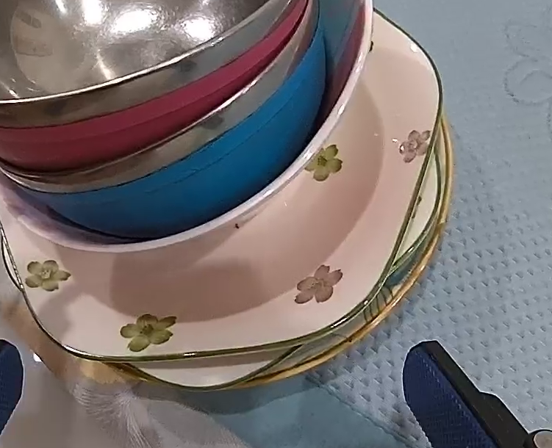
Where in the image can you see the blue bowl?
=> (x=255, y=150)
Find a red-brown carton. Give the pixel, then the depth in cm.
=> I can't see the red-brown carton here.
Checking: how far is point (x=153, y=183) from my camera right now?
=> around 10.5 cm
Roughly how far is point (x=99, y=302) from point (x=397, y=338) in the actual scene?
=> around 11.9 cm
